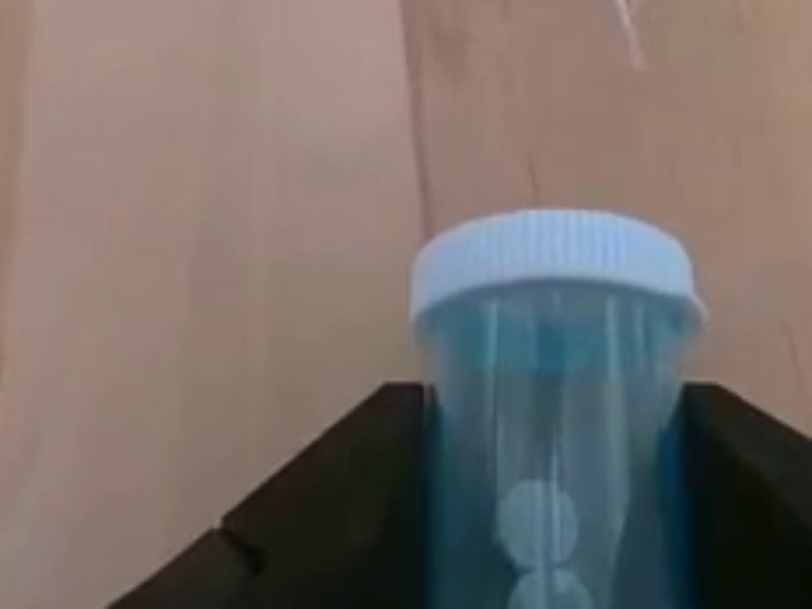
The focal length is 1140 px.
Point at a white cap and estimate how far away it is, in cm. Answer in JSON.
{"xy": [558, 271], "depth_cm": 10.0}
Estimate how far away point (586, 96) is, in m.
0.134
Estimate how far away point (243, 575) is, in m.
0.067
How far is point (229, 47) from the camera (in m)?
0.139
